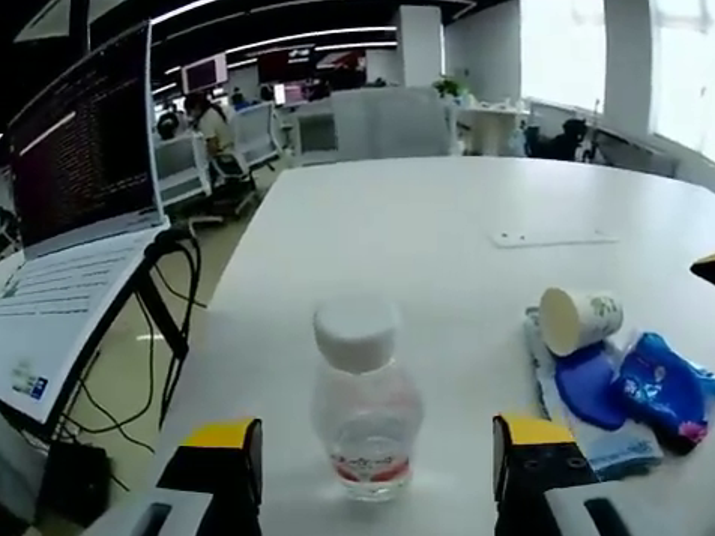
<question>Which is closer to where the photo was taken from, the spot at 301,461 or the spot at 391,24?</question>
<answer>spot at 301,461</answer>
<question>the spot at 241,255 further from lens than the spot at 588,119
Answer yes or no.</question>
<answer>no</answer>
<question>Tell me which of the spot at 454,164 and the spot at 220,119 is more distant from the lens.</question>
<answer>spot at 220,119</answer>
